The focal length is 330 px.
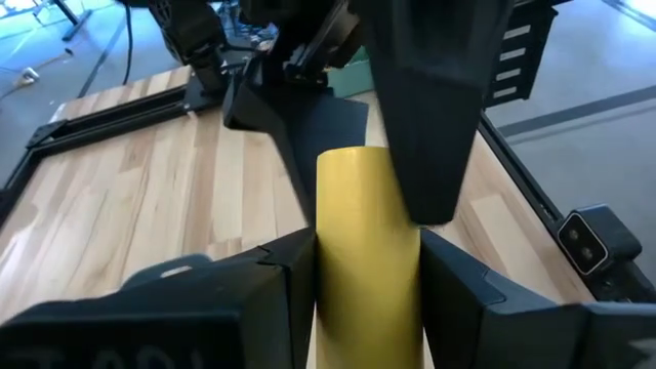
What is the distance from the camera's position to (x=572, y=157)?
51.68 inches

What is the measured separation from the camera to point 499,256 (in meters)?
0.319

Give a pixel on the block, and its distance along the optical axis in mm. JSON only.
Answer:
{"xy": [366, 255], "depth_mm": 86}

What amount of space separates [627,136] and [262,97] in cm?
170.3

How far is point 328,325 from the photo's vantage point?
91 millimetres

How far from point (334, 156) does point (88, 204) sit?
55.7 cm

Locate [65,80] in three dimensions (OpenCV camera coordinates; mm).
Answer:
(-2383, -961, 2939)

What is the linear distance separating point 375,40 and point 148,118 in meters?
0.630

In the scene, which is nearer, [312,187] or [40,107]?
[312,187]

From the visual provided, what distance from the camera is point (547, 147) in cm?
137.1

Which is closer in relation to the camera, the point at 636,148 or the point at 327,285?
the point at 327,285

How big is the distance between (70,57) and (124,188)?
3765 mm

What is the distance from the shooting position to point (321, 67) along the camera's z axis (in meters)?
0.142

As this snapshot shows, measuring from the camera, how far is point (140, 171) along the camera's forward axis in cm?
52.7

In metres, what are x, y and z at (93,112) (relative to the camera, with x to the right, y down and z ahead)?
(-0.490, -0.156, 0.678)

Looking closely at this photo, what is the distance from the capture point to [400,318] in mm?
87

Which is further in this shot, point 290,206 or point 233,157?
point 233,157

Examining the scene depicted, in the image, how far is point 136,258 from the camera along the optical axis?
418 millimetres
